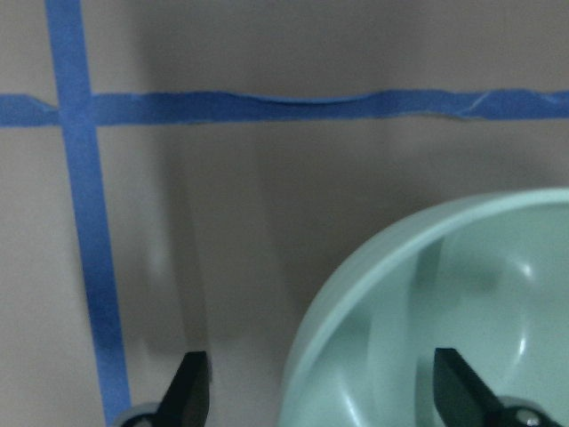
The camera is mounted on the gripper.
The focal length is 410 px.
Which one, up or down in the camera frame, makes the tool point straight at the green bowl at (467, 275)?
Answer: up
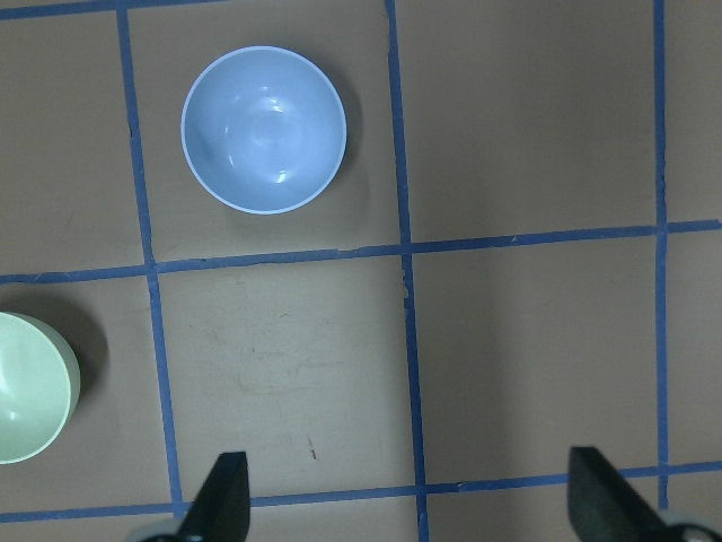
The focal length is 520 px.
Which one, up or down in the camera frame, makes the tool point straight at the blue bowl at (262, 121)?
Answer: up
